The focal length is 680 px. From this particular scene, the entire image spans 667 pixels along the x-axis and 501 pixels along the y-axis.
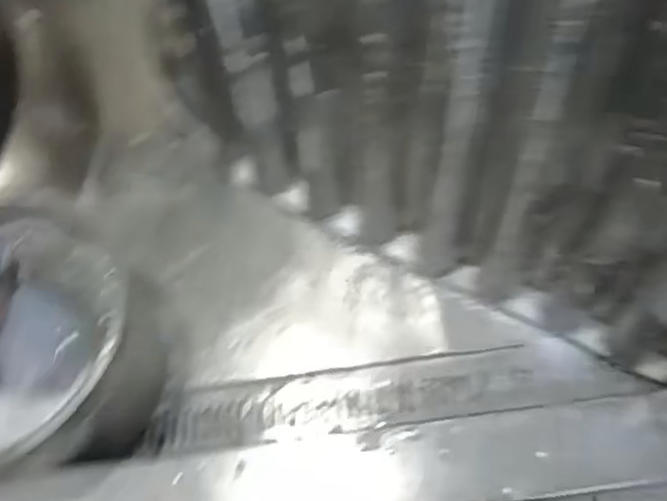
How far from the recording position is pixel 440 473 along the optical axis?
2.214ft

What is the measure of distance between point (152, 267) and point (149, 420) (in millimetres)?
165

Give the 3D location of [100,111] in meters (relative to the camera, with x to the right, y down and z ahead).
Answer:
(-0.300, -0.189, 0.896)

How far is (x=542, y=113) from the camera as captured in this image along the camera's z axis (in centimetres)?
46.5

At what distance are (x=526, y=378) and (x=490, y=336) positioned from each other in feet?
0.191

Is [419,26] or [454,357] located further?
[454,357]

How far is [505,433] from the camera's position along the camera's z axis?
67.1 cm

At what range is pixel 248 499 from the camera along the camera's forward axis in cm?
68.4

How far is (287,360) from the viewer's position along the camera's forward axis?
2.610ft

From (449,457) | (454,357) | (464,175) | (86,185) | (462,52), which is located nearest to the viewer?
(462,52)

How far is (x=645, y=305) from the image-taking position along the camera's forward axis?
662mm

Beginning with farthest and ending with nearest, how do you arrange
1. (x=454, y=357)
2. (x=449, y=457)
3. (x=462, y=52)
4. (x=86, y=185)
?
(x=86, y=185) → (x=454, y=357) → (x=449, y=457) → (x=462, y=52)

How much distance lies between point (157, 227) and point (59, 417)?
31.1 centimetres

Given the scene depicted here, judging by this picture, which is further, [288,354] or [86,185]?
[86,185]

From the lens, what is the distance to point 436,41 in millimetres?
465

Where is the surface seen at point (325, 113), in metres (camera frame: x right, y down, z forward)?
(-0.005, -0.135, 0.647)

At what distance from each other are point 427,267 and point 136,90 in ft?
1.465

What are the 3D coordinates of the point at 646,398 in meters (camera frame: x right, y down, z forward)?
(0.301, 0.135, 0.660)

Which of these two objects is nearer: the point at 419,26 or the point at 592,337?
the point at 419,26

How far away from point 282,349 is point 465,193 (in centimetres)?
29.2

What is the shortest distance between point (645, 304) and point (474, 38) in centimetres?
36.3

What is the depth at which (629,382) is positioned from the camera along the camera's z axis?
734 mm

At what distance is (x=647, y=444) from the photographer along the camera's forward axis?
0.638 meters
